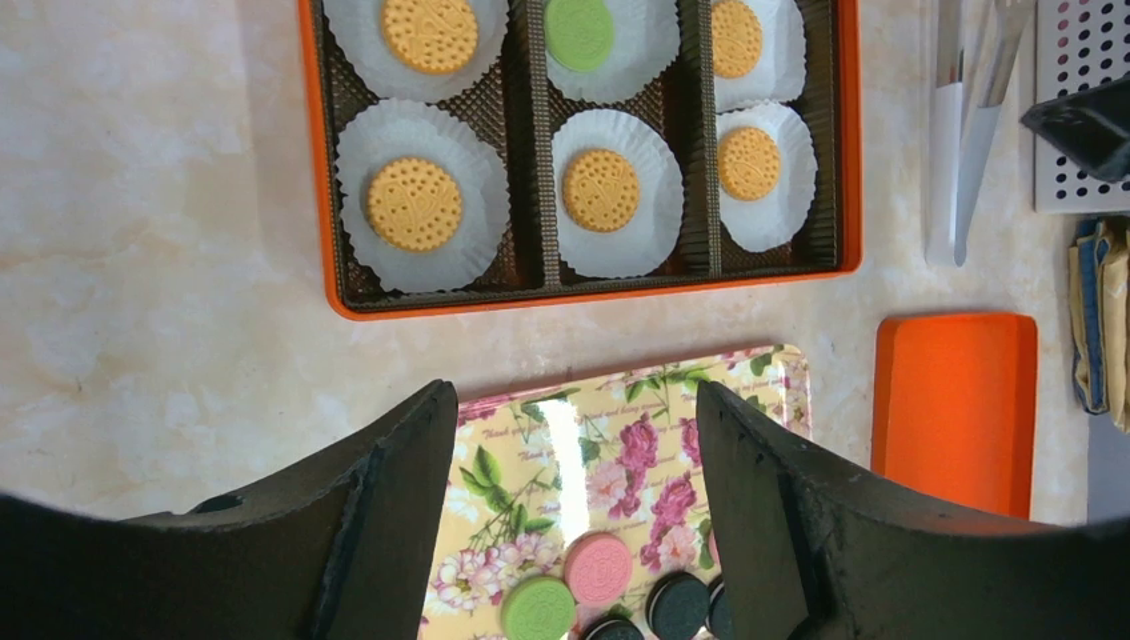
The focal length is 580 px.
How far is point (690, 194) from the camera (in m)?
0.34
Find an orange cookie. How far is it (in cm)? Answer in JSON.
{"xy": [413, 190], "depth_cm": 29.3}
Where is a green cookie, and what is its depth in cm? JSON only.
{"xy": [539, 610], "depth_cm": 34.0}
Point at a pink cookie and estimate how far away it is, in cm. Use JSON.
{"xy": [598, 566], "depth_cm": 35.5}
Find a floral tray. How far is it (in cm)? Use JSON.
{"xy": [578, 463], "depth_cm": 35.5}
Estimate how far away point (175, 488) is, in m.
0.27
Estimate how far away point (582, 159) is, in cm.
33.0
